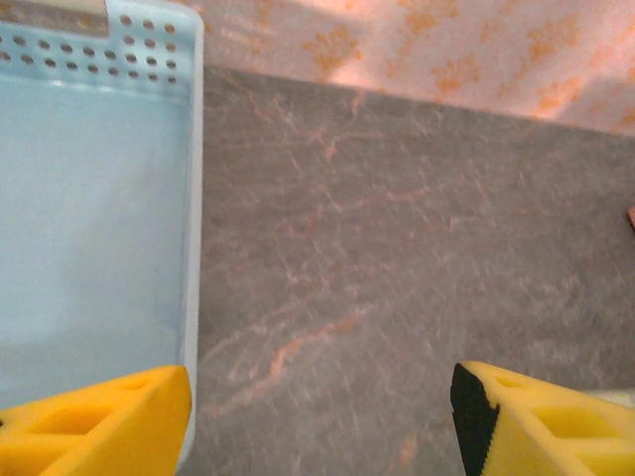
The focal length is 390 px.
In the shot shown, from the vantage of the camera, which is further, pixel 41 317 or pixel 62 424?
pixel 41 317

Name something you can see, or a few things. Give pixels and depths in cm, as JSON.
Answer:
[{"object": "blue tray", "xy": [89, 218], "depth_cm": 27.8}]

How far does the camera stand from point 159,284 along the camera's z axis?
0.275 metres

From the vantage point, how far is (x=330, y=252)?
1.066 feet

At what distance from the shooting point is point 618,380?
1.185ft

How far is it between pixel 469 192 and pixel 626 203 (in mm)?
234

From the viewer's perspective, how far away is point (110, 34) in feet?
0.926

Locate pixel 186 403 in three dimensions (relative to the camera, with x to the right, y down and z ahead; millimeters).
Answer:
(-31, 40, 94)

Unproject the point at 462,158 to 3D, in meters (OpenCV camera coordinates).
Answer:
(0.162, -0.087, 0.419)

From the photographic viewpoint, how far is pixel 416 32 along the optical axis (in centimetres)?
36.6

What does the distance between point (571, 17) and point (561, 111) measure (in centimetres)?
14.4

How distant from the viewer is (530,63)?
1.355 ft

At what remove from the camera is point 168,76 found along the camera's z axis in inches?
12.52

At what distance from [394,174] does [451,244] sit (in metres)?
0.087

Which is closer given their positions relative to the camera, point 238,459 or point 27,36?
point 238,459

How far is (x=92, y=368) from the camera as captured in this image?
0.244 meters

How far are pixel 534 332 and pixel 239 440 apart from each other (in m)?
0.275

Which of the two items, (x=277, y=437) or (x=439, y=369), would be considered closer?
(x=277, y=437)
